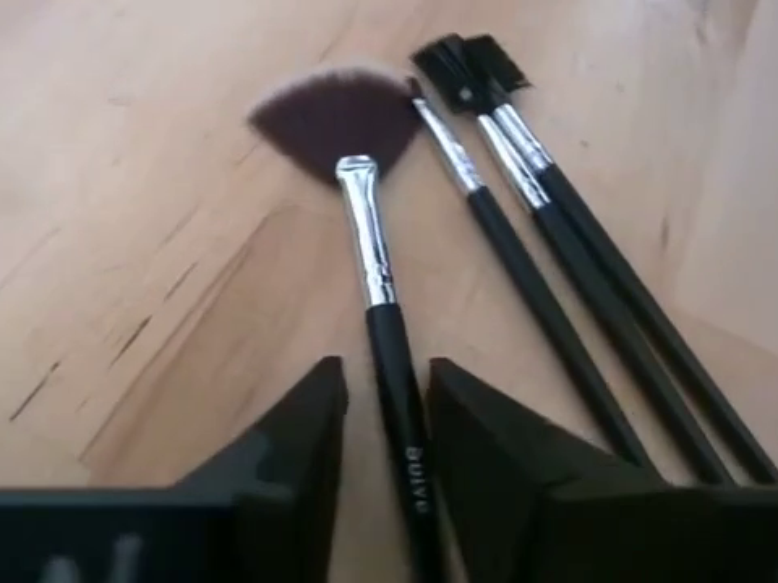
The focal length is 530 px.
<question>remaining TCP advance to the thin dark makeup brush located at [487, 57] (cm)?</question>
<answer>1.5cm</answer>
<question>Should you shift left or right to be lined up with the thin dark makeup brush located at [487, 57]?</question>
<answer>right</answer>
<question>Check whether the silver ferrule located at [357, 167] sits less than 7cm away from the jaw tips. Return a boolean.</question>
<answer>true</answer>
